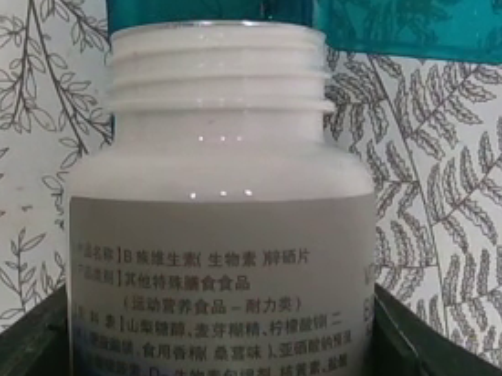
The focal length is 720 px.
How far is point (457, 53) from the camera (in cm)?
12.1
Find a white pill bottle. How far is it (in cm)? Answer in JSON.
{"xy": [223, 225], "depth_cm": 9.6}
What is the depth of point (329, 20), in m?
0.135
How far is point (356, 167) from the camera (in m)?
0.109
